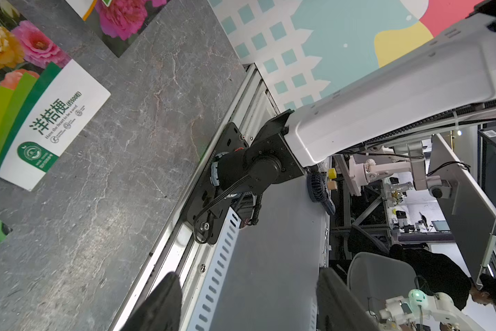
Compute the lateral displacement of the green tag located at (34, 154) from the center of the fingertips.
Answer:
Left: 18.0cm
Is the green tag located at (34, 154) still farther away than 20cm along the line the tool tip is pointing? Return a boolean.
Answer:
False
